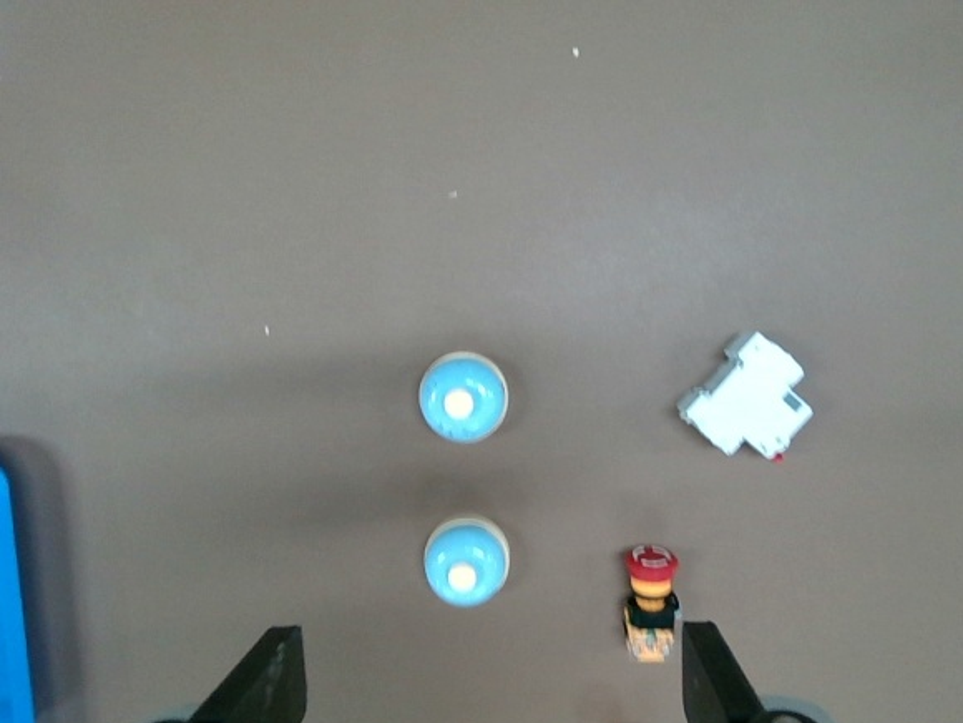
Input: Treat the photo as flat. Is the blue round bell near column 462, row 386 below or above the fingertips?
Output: above
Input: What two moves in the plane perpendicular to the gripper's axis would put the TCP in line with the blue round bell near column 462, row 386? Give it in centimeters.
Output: 3.6cm to the left, then 3.8cm up
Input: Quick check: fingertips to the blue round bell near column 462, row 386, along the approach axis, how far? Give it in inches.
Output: about 11.0in
